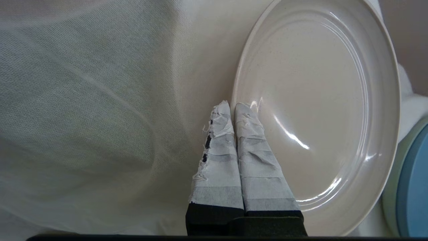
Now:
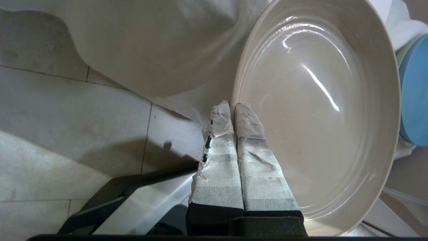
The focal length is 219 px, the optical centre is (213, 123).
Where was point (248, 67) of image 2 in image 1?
moved
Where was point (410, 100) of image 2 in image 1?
[415, 195]
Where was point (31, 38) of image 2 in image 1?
out of view
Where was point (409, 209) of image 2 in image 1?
out of view
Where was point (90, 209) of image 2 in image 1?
out of view
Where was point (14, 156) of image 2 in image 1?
out of view
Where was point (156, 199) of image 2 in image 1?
out of view
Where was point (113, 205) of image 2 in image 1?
out of view
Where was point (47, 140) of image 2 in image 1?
out of view
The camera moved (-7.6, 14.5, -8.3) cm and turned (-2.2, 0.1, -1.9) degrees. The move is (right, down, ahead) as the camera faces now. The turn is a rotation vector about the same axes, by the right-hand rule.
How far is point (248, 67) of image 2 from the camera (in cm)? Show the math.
Match in image 1: it moved, so can't triangulate
Depth ≈ 15.9 cm
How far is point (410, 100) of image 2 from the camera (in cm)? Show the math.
Match in image 1: (415, 195)
Lens distortion: small
Corrected for the turn = (415, 195) rotated by (2.2, -0.1, 1.9) degrees = (409, 192)
Parallax in y = 192 − 100 = 92 px
Pixels from centre = 192 − 123 = 69 px
Depth = (focal length × move down − pixels from centre × move ahead) ÷ parallax = (219 × 14.5 − 69 × (-8.3)) ÷ 92 = (3175.5 − (-572.7)) ÷ 92 = 3748.2 ÷ 92 = 40.7 cm
